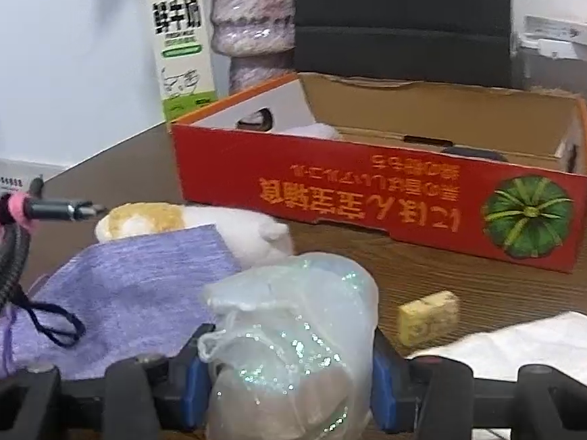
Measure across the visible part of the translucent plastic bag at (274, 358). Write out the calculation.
Real size ≈ 4.0 cm
Opposite edges: (199, 354), (372, 365)
Apparent size = √((372 − 199)² + (365 − 354)²) = 173 px
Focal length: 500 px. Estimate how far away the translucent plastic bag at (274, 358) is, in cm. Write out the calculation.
Distance = focal length × real size ÷ apparent size = 500 × 4.0 ÷ 173 = 11.6 cm
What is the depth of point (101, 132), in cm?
94.8
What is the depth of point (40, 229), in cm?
41.3
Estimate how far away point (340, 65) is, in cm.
56.1
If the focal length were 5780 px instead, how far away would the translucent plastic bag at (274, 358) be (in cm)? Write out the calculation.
Distance = focal length × real size ÷ apparent size = 5780 × 4.0 ÷ 173 = 133.6 cm
